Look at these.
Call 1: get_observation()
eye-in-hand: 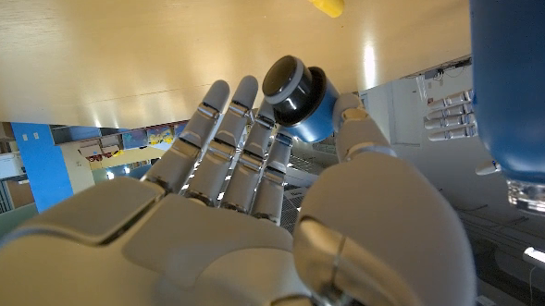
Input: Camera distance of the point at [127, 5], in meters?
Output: 0.22
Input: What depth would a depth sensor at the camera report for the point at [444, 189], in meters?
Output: 3.72
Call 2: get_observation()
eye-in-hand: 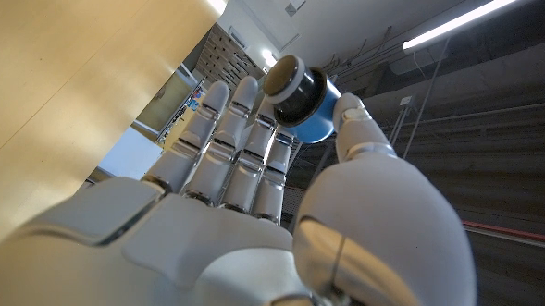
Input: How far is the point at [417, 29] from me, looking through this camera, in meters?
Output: 3.32
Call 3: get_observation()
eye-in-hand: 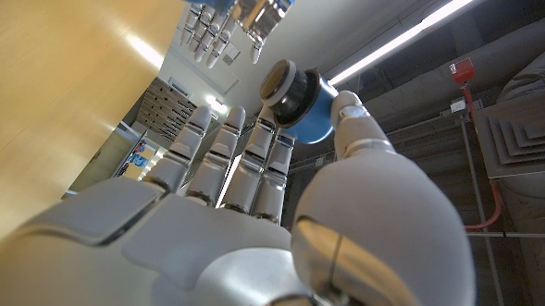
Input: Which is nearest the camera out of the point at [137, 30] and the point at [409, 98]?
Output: point at [137, 30]
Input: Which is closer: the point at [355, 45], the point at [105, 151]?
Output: point at [105, 151]
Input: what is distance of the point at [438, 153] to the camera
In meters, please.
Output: 2.78
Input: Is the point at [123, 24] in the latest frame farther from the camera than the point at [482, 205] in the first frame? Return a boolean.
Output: false
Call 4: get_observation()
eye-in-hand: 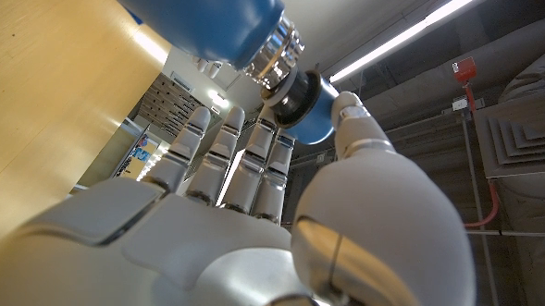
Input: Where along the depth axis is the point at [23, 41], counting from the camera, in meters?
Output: 0.28
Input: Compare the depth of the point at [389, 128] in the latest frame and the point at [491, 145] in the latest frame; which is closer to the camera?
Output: point at [491, 145] in the latest frame
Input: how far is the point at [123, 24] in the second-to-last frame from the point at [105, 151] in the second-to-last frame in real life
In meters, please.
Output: 3.33
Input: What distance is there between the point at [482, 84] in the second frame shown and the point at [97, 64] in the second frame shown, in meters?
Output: 3.23
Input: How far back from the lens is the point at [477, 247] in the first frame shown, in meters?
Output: 3.26
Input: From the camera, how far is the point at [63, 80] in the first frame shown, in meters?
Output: 0.38
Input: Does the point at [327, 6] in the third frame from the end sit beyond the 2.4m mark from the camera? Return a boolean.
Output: true
